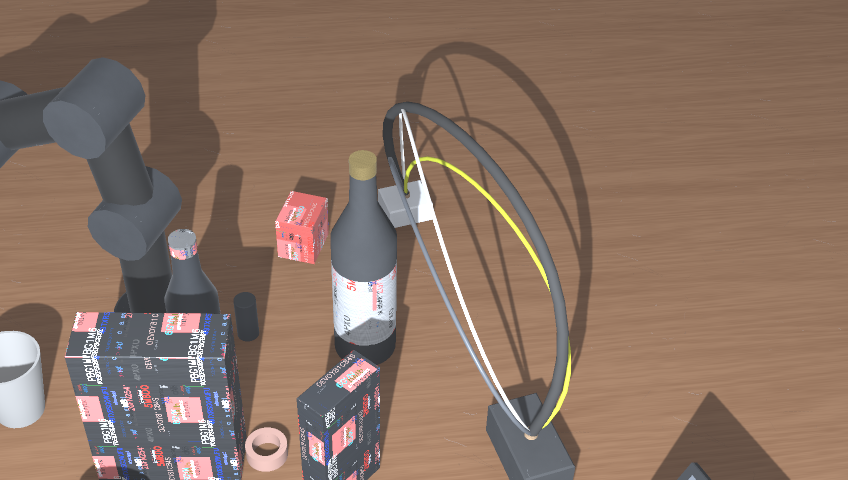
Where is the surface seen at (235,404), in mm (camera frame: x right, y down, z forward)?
(-202, 176, 1307)

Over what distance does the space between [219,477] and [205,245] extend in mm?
380

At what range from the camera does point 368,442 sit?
1326 millimetres

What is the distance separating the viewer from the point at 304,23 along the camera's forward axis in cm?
200.8

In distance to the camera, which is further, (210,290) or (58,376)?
(58,376)

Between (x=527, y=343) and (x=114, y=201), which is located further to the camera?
(x=527, y=343)

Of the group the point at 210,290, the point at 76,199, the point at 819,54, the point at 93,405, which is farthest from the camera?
the point at 819,54

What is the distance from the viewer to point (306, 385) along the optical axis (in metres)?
1.47

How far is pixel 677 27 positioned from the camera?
79.79 inches

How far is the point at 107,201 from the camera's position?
135.1 cm

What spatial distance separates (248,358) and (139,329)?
0.884 ft

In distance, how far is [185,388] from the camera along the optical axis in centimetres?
125.0

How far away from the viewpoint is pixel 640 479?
1.38 meters

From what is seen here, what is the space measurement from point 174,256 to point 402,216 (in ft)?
1.37

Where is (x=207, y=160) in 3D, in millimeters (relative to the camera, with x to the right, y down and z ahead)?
(-312, -115, 1757)

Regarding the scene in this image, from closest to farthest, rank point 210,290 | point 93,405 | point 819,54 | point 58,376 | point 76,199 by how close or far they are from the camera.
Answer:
point 93,405 < point 210,290 < point 58,376 < point 76,199 < point 819,54

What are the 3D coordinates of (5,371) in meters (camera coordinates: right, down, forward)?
(-0.488, 0.153, 1.421)

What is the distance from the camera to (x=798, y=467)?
1.40 meters

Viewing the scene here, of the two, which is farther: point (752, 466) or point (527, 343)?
point (527, 343)

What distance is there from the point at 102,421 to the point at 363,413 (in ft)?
0.91

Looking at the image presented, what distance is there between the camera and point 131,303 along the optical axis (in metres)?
1.47

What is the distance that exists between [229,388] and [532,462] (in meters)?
0.34

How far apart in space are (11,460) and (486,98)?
0.89 metres
